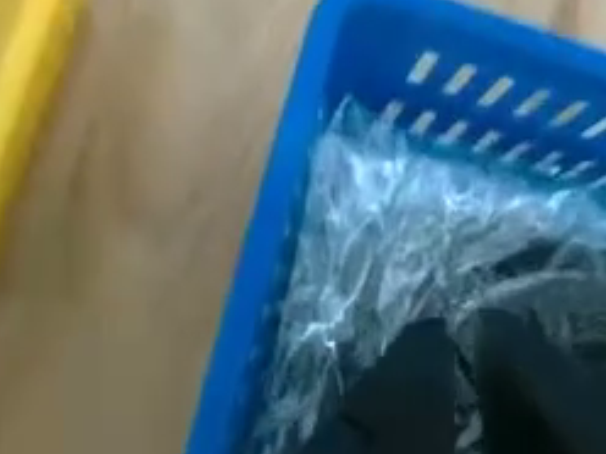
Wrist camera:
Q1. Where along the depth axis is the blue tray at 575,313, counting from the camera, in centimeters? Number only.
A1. 13.2

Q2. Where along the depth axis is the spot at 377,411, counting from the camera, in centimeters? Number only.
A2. 7.5

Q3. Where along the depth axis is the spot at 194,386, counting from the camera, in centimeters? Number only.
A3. 17.2

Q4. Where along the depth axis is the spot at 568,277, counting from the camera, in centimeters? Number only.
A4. 13.3

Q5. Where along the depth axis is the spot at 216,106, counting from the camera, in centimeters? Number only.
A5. 17.4

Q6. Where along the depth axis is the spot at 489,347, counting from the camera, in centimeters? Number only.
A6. 9.6

